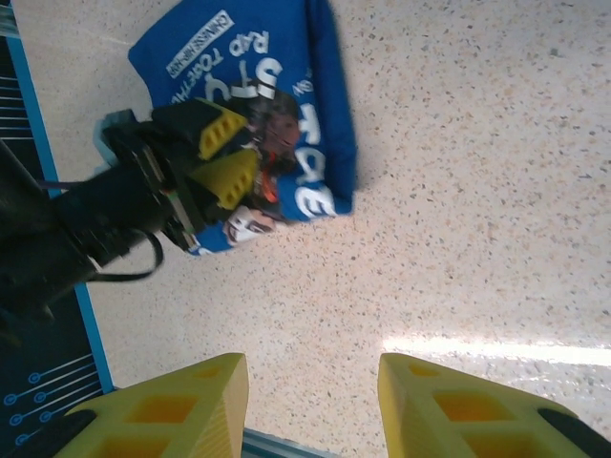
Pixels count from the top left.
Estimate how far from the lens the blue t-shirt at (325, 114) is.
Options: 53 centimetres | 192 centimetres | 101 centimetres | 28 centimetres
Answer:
28 centimetres
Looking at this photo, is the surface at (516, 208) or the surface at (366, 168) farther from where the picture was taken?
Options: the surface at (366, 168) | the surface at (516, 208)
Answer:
the surface at (366, 168)
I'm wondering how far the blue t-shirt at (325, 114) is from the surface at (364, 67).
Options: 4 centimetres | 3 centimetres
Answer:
4 centimetres
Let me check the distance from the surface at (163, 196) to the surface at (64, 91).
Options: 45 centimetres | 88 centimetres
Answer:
45 centimetres
